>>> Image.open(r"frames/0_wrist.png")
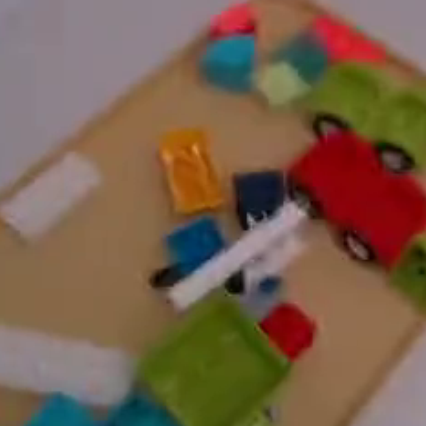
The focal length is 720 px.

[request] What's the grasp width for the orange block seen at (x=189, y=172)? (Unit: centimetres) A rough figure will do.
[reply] around 3 cm
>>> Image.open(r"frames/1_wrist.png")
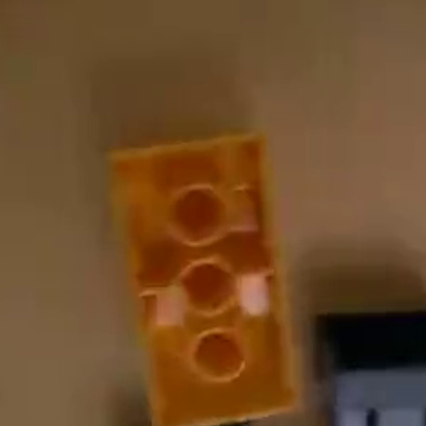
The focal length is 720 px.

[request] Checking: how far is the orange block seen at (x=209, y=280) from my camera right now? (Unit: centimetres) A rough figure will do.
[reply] around 15 cm
